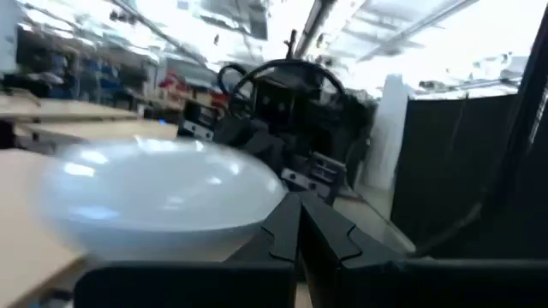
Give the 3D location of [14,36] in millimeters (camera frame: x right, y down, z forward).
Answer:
(-2655, -1220, 2801)

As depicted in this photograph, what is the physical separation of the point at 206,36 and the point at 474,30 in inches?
156.55

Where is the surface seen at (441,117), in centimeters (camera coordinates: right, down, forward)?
(167.9, -39.0, 278.9)

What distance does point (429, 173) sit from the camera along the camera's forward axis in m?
2.821

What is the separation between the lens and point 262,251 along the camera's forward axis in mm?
61

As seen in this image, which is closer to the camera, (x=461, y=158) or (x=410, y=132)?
(x=461, y=158)

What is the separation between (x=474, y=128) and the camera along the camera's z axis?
7.624 feet

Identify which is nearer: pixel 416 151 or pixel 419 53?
pixel 416 151

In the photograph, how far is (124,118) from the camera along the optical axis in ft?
9.228

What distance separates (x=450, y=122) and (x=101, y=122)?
125.22 inches

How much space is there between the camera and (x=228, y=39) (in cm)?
487.4

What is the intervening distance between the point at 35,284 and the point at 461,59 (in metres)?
4.528

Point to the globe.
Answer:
(253, 201)

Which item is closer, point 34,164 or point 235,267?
point 235,267

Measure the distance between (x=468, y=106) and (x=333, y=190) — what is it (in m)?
2.805

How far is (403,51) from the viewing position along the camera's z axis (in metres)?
4.155

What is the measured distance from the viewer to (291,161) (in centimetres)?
24.9

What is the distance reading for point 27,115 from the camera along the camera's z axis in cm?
176.2
